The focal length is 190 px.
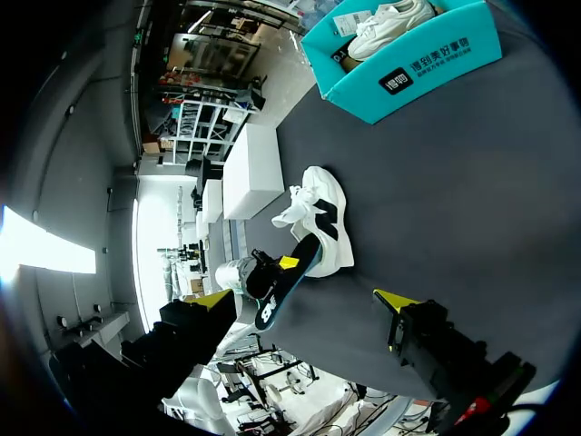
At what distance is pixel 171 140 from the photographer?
10.885ft

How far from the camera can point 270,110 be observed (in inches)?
100.80

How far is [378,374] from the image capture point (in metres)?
0.355

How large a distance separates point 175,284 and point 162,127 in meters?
2.981

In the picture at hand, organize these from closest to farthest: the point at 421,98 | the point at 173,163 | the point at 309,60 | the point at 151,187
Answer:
the point at 421,98 → the point at 309,60 → the point at 151,187 → the point at 173,163

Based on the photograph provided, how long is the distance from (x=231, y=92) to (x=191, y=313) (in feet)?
12.055

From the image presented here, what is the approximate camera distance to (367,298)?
40.9 cm

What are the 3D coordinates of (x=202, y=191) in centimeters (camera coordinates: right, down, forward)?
(-200.0, -64.0, 335.8)

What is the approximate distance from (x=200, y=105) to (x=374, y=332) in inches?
146.93

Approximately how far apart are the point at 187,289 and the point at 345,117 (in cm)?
454.1

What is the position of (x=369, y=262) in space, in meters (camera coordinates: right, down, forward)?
(0.148, 0.089, 0.410)

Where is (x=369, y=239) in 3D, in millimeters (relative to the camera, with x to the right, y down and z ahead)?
(148, 35, 410)

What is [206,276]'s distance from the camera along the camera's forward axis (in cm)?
390.3

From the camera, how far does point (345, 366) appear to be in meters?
0.448

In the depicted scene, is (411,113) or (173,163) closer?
(411,113)

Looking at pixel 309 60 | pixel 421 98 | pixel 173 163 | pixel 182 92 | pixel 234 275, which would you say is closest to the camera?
pixel 421 98

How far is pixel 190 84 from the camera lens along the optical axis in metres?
2.104

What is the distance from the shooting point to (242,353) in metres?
1.859

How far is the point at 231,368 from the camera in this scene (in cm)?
170.5

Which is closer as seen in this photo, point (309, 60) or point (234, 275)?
point (309, 60)

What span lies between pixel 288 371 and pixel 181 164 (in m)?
5.180

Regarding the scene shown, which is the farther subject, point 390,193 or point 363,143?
point 363,143

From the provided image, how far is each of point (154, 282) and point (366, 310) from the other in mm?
4611
